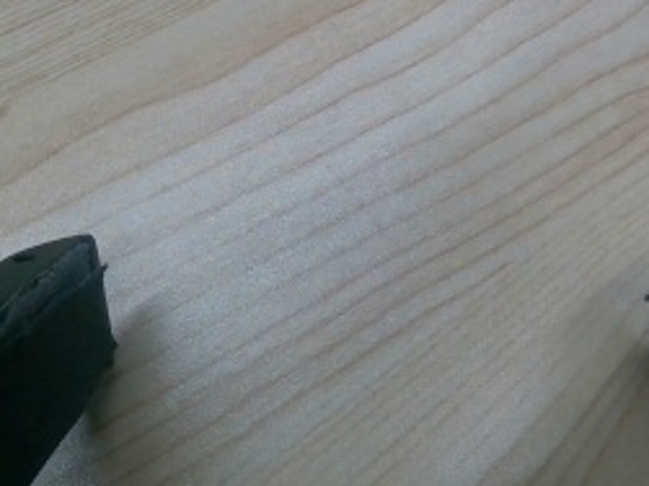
Work out how far point (355,376) is from the camera's viewpoint. Give it in cm. 12.4 centimeters
How far is point (246,280) from point (47,135) (cm)? 6.5 centimeters
Of the two, point (246,280) and point (528,65), which is closest to the camera? point (246,280)
In this picture, how far from the camera is point (306,391) (cm)? 12.3 centimeters
does point (47,135) exceed 6.3 centimeters in distance from the camera
Yes or no? yes
